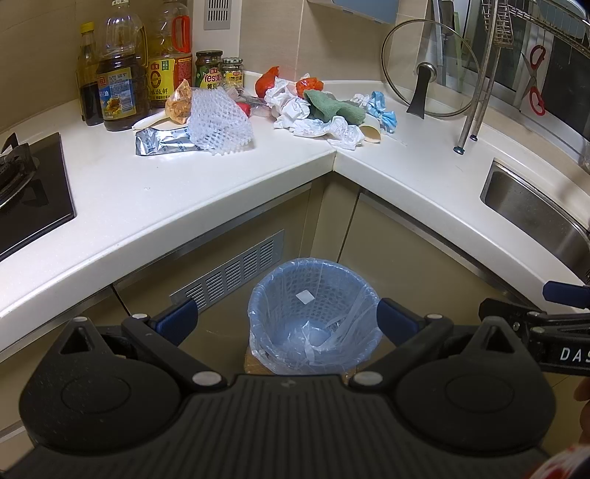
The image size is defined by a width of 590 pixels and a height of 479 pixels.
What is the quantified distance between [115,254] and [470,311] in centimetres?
50.4

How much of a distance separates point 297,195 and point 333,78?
15.79 inches

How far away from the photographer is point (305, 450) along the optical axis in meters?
0.04

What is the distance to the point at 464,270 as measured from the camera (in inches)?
14.24

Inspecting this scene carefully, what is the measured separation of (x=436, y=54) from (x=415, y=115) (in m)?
0.26

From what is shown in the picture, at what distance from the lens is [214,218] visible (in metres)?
0.31

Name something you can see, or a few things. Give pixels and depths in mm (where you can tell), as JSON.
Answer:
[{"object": "green cloth", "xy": [334, 107], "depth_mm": 427}, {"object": "gas hob", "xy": [26, 184]}, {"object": "white foam net", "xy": [219, 122]}, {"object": "silver wrapper", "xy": [159, 142], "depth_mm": 368}, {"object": "blue basket bin", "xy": [313, 317], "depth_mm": 646}]

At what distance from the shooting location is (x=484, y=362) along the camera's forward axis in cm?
5.6

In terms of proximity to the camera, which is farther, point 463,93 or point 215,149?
point 463,93

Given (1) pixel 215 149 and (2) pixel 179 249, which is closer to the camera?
(2) pixel 179 249

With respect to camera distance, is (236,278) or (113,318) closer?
(113,318)

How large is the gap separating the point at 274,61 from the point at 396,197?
449mm

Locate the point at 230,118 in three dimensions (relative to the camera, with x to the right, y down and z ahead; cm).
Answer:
(-8.9, -17.6, 38.9)

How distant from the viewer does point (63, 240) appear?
0.23m

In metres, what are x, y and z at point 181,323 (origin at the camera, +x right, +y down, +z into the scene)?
(-0.051, 0.042, 0.119)

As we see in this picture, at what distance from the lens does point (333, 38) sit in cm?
55.6

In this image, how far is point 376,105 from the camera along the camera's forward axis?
0.49 meters

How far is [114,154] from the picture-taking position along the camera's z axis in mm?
372
